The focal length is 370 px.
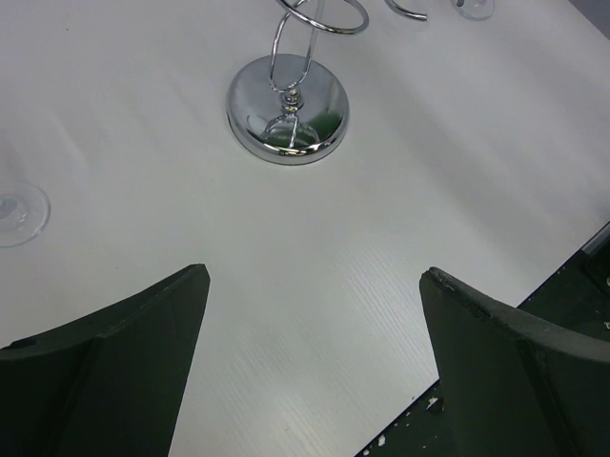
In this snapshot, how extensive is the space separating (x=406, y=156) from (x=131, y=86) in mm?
341

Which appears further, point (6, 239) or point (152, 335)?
point (6, 239)

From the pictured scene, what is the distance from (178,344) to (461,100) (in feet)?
1.65

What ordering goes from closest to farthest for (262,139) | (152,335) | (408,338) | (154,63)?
(152,335), (408,338), (262,139), (154,63)

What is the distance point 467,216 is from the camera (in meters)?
0.45

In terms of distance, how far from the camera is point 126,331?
8.7cm

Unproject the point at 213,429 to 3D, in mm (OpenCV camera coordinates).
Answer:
(-88, 184, 338)

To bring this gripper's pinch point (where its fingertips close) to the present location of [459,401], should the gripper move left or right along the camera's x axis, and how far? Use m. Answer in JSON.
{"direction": "right", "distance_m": 0.043}

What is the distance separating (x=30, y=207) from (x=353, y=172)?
0.34m

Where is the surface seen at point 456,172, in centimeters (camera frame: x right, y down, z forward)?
(18.3, -7.0, 46.3)

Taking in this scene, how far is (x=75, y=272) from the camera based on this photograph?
14.29 inches

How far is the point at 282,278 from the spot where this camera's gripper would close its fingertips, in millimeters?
246

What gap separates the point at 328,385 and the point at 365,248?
0.15m

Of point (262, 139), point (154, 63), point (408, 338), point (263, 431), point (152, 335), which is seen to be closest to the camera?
point (152, 335)

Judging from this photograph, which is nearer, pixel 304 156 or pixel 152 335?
pixel 152 335

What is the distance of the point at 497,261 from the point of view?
0.43 meters

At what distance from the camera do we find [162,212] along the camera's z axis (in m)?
0.39

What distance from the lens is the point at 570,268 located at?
0.44 meters

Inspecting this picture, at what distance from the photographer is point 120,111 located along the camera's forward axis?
424 mm

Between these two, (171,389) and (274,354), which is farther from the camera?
(274,354)

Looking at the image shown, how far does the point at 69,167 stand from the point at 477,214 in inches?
18.40

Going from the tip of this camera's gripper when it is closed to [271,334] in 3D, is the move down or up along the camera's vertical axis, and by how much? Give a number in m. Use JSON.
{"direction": "down", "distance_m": 0.086}

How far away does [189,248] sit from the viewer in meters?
0.39

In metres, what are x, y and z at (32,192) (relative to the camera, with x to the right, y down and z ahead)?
(-0.285, -0.037, 0.379)

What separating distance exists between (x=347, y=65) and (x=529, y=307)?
0.37 m

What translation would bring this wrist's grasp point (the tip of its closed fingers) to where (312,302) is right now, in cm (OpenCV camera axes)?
(0.1, 5.7, 23.9)

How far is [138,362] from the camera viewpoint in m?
0.09
